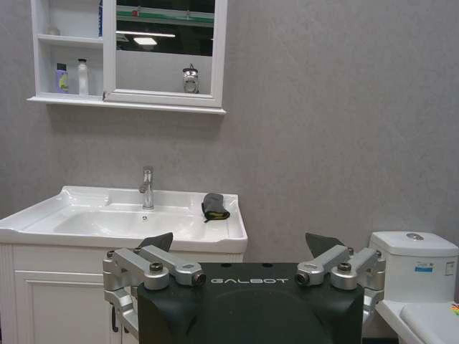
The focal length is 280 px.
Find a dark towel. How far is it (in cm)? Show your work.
Pixel: (214, 206)
Endpoints: (202, 211), (223, 203)
Span in pixels = √((223 − 202)² + (211 − 203)²) = 22 px
Actual span ≈ 9.5 cm
Depth = focal length × actual span / span in pixels = 280 × 9.5 / 22 = 120.9 cm
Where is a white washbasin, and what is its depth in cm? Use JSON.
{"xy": [43, 224], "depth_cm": 96.0}
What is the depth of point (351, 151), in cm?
123.1
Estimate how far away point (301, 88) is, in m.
1.186
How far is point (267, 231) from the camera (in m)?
1.292
